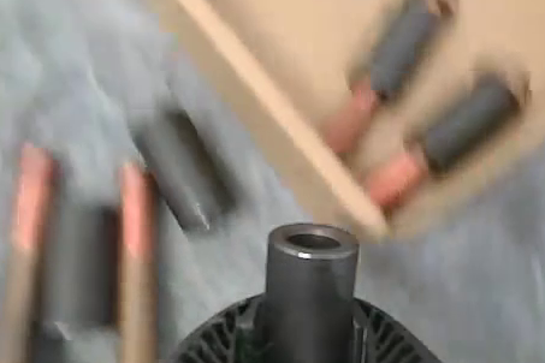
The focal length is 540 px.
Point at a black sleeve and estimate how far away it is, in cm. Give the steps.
Position in the image: (308, 310)
Edges: (259, 316), (352, 315)
Apparent size = √((352 − 259)² + (316 − 315)²) = 93 px
True size ≈ 2.0 cm
Distance from the camera = focal length × true size ÷ apparent size = 540 × 2.0 ÷ 93 = 11.6 cm
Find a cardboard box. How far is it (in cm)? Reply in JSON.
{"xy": [247, 81], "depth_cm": 14.1}
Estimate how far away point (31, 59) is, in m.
0.17
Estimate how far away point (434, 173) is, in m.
0.17
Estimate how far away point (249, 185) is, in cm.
17.6
